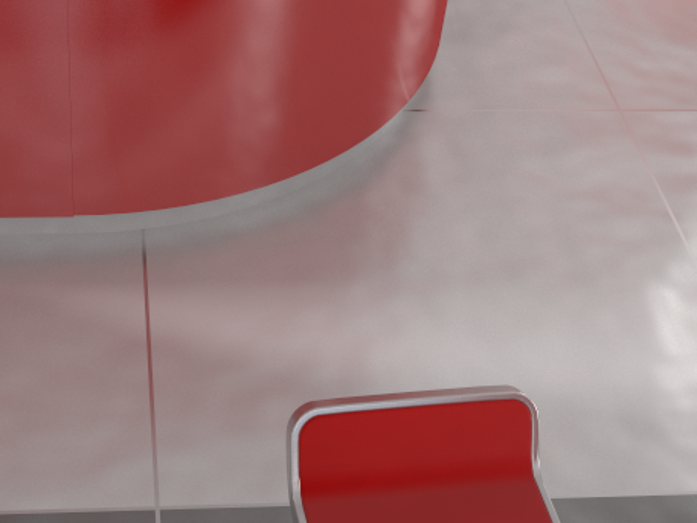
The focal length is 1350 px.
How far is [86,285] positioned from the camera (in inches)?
136

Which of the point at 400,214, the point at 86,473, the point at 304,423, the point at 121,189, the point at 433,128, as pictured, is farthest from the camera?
the point at 433,128

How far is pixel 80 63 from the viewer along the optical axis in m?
3.20

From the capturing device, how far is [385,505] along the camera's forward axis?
6.82ft

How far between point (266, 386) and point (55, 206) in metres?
0.75

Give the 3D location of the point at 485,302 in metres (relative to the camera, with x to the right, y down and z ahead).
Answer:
(0.35, 0.11, 3.57)

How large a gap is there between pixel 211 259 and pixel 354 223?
433 millimetres

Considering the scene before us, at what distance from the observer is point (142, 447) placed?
3.06 metres

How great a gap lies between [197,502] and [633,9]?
2.65 metres

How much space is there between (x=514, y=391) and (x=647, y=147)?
2209mm

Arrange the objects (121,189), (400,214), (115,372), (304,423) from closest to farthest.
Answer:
(304,423) → (115,372) → (121,189) → (400,214)

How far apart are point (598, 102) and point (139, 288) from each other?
1.68 meters

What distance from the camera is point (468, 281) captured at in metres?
3.63

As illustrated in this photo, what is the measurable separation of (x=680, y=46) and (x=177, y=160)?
1988mm

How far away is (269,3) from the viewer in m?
3.29

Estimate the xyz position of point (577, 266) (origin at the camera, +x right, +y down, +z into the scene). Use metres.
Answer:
(0.61, 0.01, 3.72)

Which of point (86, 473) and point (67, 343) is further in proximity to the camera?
point (67, 343)

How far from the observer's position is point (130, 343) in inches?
130

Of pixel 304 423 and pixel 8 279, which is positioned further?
pixel 8 279

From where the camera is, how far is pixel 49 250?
353 cm

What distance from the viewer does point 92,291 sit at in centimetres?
343

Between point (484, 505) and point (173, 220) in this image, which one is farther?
point (173, 220)

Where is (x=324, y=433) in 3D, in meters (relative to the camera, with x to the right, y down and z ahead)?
(-0.04, 0.26, 2.07)
